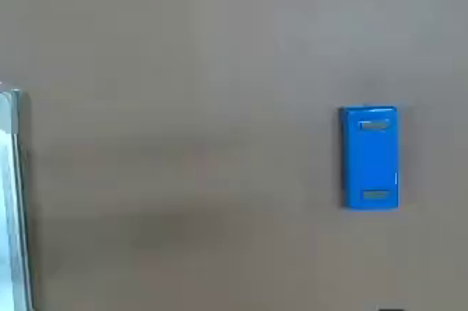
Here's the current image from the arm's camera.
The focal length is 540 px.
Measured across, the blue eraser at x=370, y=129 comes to 5.7cm.
